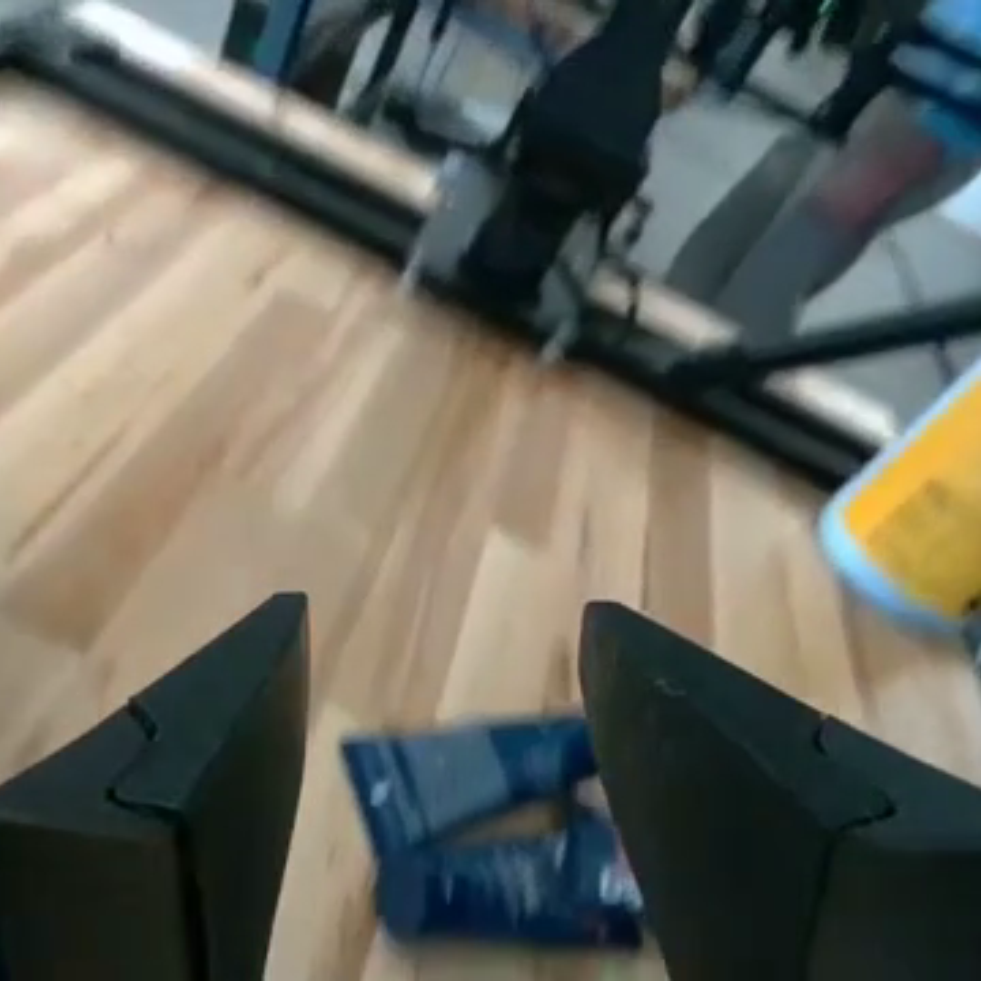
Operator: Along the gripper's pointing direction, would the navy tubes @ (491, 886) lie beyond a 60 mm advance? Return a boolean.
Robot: true
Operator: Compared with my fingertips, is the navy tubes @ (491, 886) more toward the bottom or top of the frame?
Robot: bottom
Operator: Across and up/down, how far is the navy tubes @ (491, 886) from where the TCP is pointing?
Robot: right 31 mm; down 165 mm
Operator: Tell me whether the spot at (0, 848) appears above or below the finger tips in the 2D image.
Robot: below
